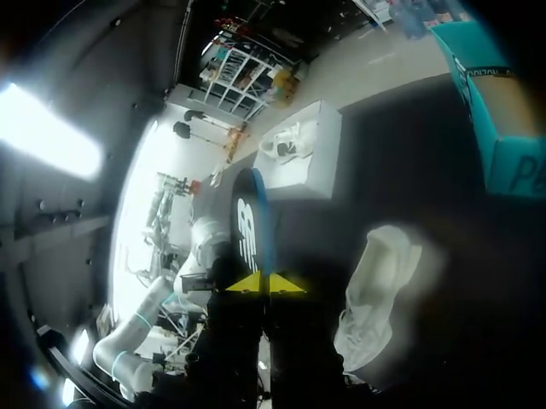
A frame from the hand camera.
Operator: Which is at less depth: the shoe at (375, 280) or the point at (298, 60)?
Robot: The nearer to the camera, of the shoe at (375, 280) and the point at (298, 60), is the shoe at (375, 280).
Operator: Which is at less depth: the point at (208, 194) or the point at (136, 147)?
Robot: The nearer to the camera, of the point at (208, 194) and the point at (136, 147), is the point at (208, 194).
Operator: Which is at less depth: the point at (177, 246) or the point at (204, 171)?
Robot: The nearer to the camera, of the point at (177, 246) and the point at (204, 171), is the point at (177, 246).
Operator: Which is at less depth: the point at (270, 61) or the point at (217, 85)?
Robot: The nearer to the camera, of the point at (270, 61) and the point at (217, 85), is the point at (270, 61).
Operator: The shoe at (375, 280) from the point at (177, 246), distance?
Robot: The 3D distance between the shoe at (375, 280) and the point at (177, 246) comes to 4.26 metres.
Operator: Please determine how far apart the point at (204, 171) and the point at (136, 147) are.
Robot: Between the point at (204, 171) and the point at (136, 147), the distance is 1.97 metres.
